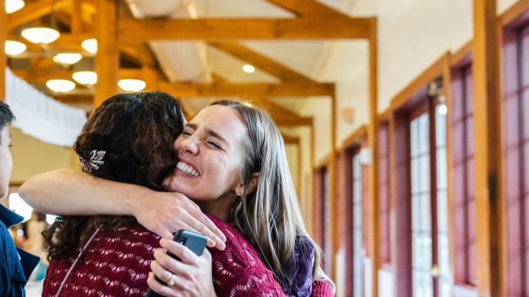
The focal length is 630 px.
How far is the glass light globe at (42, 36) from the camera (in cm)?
633.8
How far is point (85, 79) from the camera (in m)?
8.203
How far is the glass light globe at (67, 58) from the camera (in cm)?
748.4
